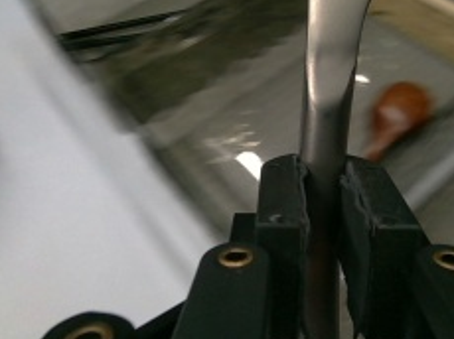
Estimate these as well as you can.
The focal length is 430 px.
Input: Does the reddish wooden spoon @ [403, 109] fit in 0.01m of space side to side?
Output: no
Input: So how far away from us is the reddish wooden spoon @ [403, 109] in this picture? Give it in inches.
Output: 12.3in
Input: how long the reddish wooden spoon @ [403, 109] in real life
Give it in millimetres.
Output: 54mm
